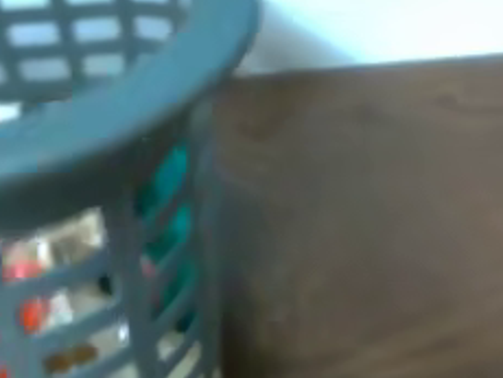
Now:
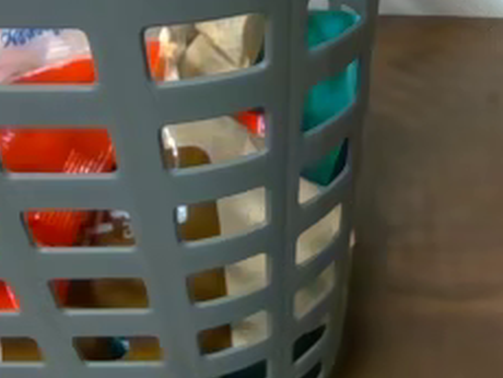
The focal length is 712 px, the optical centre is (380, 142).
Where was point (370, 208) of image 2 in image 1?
[238, 292]
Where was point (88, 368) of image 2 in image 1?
out of view
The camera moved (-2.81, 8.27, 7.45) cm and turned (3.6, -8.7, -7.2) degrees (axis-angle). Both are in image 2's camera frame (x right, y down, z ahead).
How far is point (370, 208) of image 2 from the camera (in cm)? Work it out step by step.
Match in image 1: (238, 292)
Lens distortion: small
Corrected for the turn = (238, 292) rotated by (-3.6, 8.7, 7.2) degrees = (326, 324)
Shift in y = 324 - 208 = 116 px
Pixels from centre = 324 - 142 = 182 px
Depth = (focal length * move down - pixels from centre * move ahead) / shift = (712 * 8.27 - 182 * 7.45) / 116 = (5888.24 - 1355.9) / 116 = 4532.34 / 116 = 39.1 cm
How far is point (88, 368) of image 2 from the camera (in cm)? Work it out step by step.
Match in image 1: out of view, so can't triangulate
Depth by eye ≈ 19.4 cm
